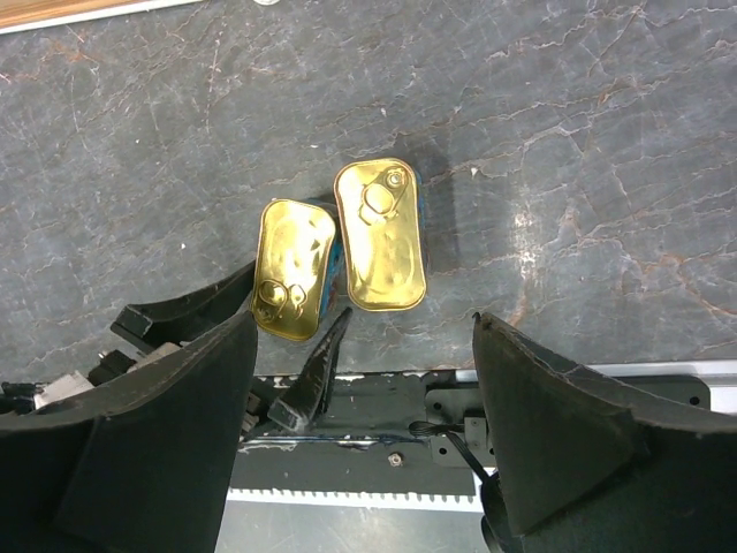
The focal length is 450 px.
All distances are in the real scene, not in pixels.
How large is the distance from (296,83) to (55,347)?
363mm

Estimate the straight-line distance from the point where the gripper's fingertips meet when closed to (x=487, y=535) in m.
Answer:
0.169

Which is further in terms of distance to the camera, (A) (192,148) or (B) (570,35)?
(A) (192,148)

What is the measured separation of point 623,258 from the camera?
314 millimetres

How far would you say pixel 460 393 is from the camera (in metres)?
0.352

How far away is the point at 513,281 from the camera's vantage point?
0.335 m

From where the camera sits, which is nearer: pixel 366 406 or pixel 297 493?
pixel 366 406

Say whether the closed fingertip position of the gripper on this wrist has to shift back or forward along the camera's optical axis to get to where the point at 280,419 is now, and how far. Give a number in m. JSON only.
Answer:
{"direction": "forward", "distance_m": 0.090}

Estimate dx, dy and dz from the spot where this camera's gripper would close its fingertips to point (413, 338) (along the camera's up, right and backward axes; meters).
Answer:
(-0.032, 0.039, -0.214)

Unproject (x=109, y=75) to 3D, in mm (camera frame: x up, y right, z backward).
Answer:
(172, -219, -378)

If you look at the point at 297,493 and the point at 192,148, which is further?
the point at 297,493

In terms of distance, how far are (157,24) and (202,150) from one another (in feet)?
0.340

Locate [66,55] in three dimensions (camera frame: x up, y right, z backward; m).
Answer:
(0.191, -0.260, -0.383)

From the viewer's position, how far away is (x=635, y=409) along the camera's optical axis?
0.242 ft

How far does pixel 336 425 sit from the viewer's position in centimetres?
39.6

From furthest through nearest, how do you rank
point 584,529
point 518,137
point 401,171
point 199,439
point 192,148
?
point 192,148 → point 518,137 → point 401,171 → point 199,439 → point 584,529

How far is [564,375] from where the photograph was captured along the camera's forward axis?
3.70 inches

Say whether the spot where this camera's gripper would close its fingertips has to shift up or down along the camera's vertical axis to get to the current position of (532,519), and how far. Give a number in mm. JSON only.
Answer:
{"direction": "down", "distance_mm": 37}

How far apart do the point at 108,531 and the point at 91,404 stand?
2.0 cm

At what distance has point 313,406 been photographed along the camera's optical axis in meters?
0.258

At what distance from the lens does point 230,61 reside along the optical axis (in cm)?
35.1

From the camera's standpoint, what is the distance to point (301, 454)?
40.8cm

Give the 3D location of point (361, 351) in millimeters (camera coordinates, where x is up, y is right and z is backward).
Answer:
(-62, -6, -377)

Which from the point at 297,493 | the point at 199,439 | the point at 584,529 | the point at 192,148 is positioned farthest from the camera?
the point at 297,493

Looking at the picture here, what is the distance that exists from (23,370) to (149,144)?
0.293 metres

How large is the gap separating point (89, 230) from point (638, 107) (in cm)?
46.0

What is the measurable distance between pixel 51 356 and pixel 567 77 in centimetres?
53.5
